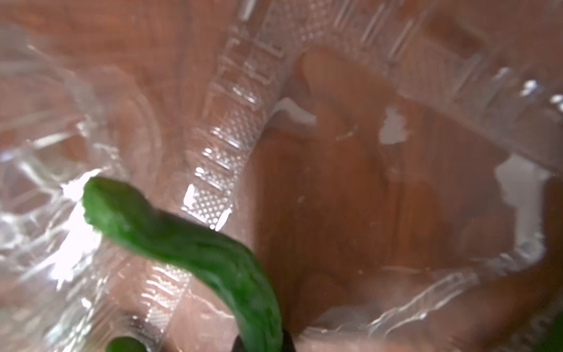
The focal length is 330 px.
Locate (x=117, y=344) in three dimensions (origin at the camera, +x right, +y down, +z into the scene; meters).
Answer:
(-0.054, 0.051, 0.108)

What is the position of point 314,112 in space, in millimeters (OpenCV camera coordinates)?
(7, -13, 71)

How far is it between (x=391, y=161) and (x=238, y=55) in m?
0.039

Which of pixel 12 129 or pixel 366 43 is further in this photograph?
pixel 12 129

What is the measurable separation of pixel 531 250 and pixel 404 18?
0.178ft

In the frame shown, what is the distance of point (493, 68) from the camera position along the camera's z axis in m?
0.062

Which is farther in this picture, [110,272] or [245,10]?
[110,272]

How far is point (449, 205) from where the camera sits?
0.074 meters

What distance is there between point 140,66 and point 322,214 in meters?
0.053

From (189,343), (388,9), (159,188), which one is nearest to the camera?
(388,9)

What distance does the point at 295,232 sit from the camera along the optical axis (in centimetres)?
8.4

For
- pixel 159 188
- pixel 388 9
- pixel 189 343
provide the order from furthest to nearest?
pixel 189 343
pixel 159 188
pixel 388 9

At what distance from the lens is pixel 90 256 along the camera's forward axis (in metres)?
0.101

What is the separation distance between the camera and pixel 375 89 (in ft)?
0.221

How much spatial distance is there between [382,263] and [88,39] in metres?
0.085

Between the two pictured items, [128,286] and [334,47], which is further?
[128,286]

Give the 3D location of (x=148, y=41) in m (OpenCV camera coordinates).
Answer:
(-0.029, -0.028, 0.072)

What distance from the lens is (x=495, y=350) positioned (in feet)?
0.282

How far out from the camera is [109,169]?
0.087 meters

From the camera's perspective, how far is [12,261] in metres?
0.109

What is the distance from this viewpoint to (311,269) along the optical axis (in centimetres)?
8.7

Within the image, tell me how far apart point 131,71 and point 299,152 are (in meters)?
0.043

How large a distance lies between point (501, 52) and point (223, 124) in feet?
0.184
